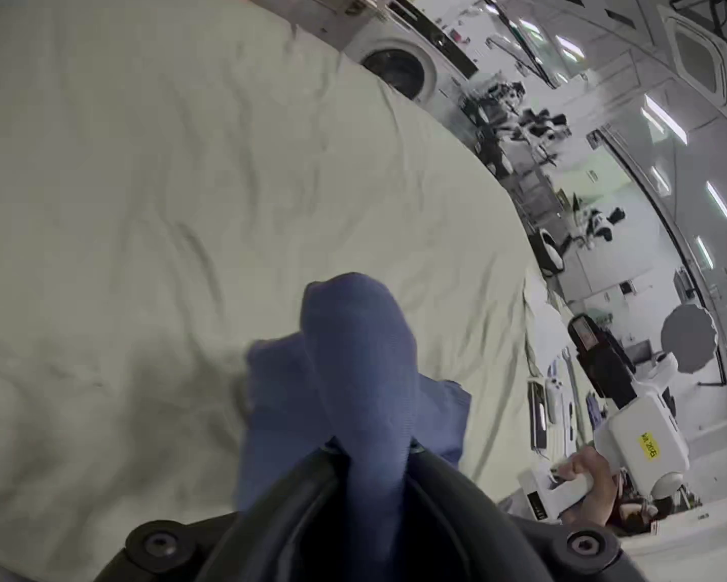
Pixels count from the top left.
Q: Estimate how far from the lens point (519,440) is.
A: 46 cm
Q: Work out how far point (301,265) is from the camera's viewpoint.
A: 30 cm
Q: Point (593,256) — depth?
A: 374 cm
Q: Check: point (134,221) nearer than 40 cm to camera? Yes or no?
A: yes
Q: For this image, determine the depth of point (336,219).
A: 36 cm
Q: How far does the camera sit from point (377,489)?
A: 7 cm
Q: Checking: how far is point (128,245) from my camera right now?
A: 18 cm
